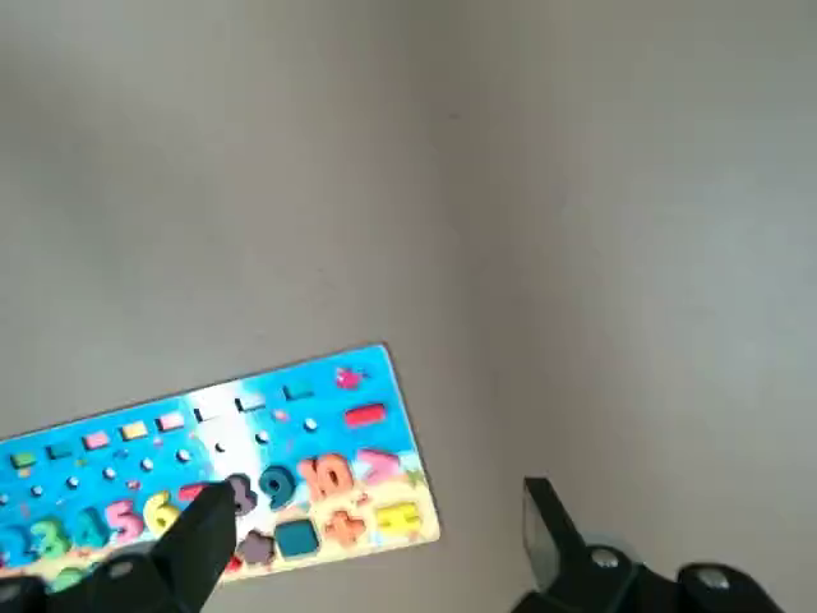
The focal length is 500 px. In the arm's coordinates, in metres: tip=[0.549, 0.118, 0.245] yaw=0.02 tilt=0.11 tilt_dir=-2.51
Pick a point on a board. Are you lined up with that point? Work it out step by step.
Board: pixel (310, 439)
Where the gripper would land: (427, 323)
Gap right in the picture ≈ -0.098 m
Gap up in the picture ≈ -0.102 m
Picture right, in the arm's axes = (cos(yaw), sin(yaw)) = (cos(0.02), sin(0.02)) = (1.000, 0.020)
Picture up, in the arm's axes = (-sin(yaw), cos(yaw)) = (-0.020, 1.000)
Move = gap right * picture right + gap up * picture up = -0.098 * (1.000, 0.020) + (-0.102) * (-0.020, 1.000) = (-0.096, -0.104) m
Target = tip + move = (0.549, 0.118) + (-0.096, -0.104) = (0.453, 0.014) m
Length of the move = sqrt((-0.096)^2 + (-0.104)^2) = 0.142 m
Lined up (within 0.02 m)? 0.142 >= 0.02, so no
